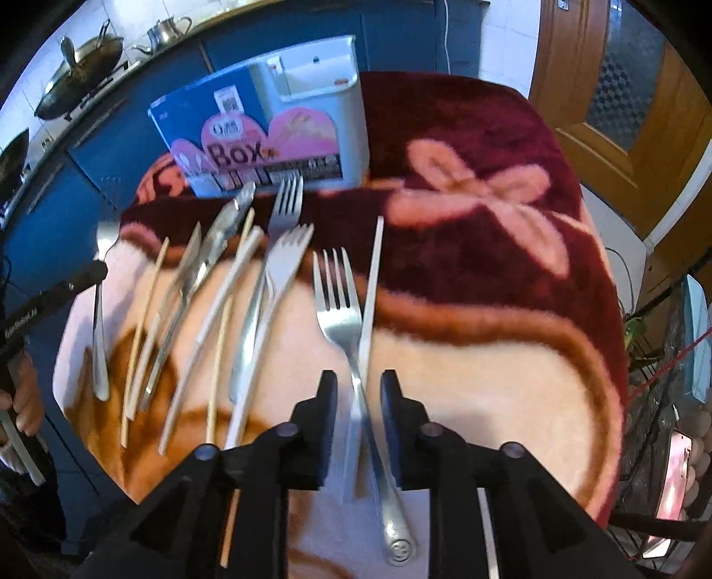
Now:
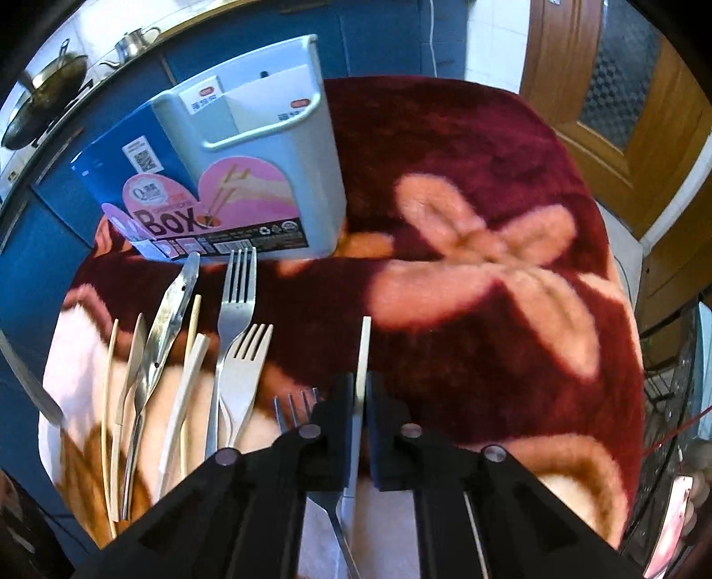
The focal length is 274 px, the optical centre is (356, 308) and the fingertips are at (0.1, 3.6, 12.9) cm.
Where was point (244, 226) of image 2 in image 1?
[297, 159]
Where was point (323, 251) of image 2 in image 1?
[352, 183]
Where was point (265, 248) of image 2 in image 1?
[310, 178]
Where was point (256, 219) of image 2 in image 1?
[307, 153]
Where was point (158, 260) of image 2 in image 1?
[209, 197]
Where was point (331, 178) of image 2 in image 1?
[361, 133]
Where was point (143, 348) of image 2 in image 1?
[198, 250]
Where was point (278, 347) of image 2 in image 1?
[316, 241]
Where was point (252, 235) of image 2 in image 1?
[301, 167]
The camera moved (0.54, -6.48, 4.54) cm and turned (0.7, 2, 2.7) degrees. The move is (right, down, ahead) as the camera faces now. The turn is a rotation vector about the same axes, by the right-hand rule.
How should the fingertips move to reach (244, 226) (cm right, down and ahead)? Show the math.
Same point in image 1: (297, 159)
Lens distortion: too large to triangulate
Depth by eye ≈ 13.9 cm
Right of the camera ≈ -6.2 cm
Down from the camera ≈ -4.6 cm
From the fingertips = (right, down, depth) − fingertips = (-6.2, -4.6, 13.9) − (0.1, 3.6, 12.9) = (-6.3, -8.2, 1.0) cm
If I closed now, would that point be between the fingertips? no
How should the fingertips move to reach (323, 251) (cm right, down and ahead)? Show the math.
Same point in image 1: (352, 183)
Lens distortion: too large to triangulate
Depth by eye ≈ 16.3 cm
Right of the camera = (x − centre x) × depth / focal length = (323 − 356) × 16.3 / 274 = -2.0 cm
Down from the camera = (y − centre y) × depth / focal length = (251 − 308) × 16.3 / 274 = -3.4 cm
From the fingertips = (right, down, depth) − fingertips = (-2.0, -3.4, 16.3) − (0.1, 3.6, 12.9) = (-2.1, -7.0, 3.4) cm
If I closed now, would that point be between the fingertips? no
